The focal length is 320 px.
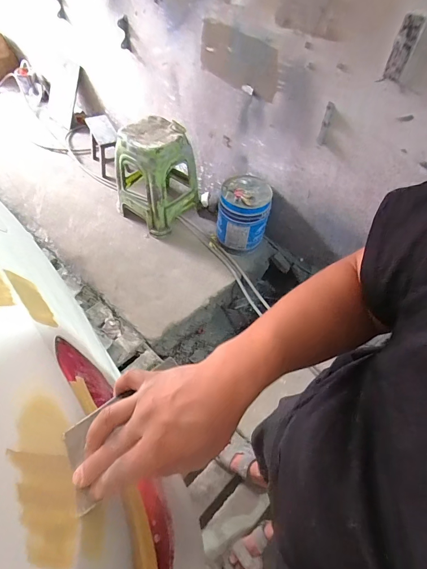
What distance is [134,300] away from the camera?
1.653 meters

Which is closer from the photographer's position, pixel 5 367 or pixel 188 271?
pixel 5 367

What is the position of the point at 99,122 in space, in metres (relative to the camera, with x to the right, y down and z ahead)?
(-0.786, -1.112, 2.227)

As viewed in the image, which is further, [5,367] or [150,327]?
[150,327]

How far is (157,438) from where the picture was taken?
24.7 centimetres

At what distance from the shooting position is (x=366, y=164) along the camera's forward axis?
134.8 centimetres

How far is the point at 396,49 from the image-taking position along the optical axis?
3.219 feet

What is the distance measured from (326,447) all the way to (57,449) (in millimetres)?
250

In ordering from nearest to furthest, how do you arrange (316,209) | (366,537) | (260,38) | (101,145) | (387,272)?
(366,537)
(387,272)
(260,38)
(316,209)
(101,145)

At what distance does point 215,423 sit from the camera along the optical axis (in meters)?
0.256

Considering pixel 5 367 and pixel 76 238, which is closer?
pixel 5 367

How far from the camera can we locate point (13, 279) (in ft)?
1.625

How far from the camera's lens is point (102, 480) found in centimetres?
26.3

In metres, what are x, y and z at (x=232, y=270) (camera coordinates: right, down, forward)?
(0.106, -0.078, 1.818)

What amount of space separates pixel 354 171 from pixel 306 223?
408 millimetres

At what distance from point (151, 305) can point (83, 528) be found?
141.6 cm

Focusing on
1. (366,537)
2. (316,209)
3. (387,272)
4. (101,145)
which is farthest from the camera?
(101,145)

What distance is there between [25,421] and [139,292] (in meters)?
1.399

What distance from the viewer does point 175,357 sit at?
1.704 meters

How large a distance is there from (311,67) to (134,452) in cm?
146.4

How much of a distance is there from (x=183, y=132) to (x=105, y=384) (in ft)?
5.652

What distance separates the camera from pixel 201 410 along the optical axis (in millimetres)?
255

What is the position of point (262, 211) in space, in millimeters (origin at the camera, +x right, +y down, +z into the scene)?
(259, -380, 1698)
